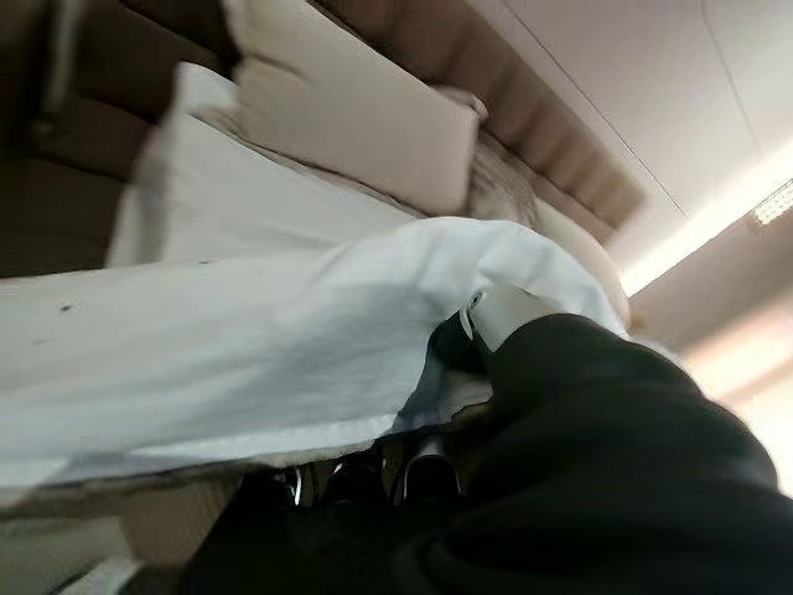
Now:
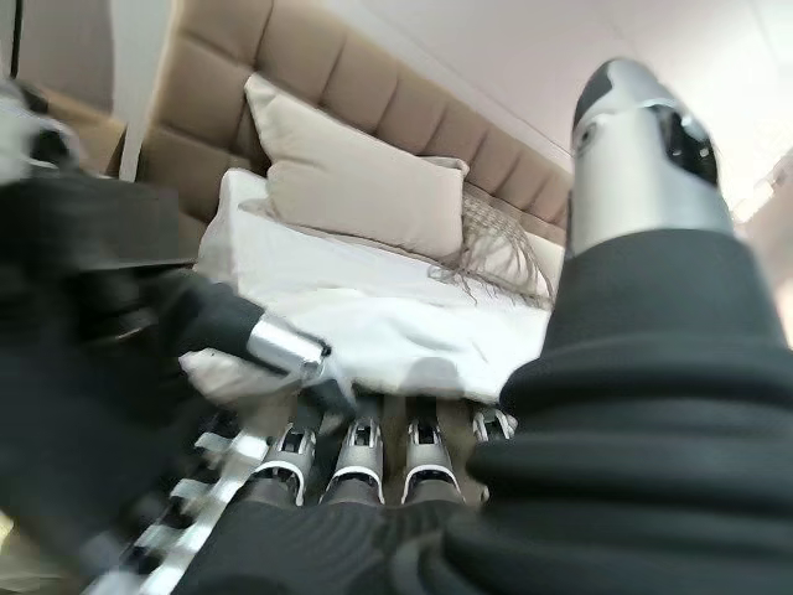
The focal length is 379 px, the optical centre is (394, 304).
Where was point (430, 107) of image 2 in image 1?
[450, 22]
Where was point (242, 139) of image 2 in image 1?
[211, 24]
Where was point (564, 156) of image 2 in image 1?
[593, 116]
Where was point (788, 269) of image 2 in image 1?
out of view
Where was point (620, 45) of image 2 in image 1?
out of view
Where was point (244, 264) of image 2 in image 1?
[184, 190]
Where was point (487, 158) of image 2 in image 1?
[510, 102]
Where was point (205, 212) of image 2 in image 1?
[155, 112]
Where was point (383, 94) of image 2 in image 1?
out of view
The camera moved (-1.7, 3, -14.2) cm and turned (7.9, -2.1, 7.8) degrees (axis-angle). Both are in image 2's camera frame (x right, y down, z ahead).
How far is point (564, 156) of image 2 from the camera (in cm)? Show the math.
Same point in image 1: (593, 116)
Lens distortion: small
With the camera's turn undone = (593, 116) rotated by (-7.9, 2.1, -7.8) degrees = (575, 150)
Disparity in x = 575 − 564 = 11 px
Pixels from centre = 575 − 394 = 181 px
Depth = (focal length × move right − pixels from centre × move ahead) ÷ disparity = (379 × (-1.7) − 181 × (-14.2)) ÷ 11 = (-644.3 − (-2570.2)) ÷ 11 = 1925.9 ÷ 11 = 175.1 cm
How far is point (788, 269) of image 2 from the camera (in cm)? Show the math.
Same point in image 1: out of view, so can't triangulate
Depth by eye ≈ 217.8 cm
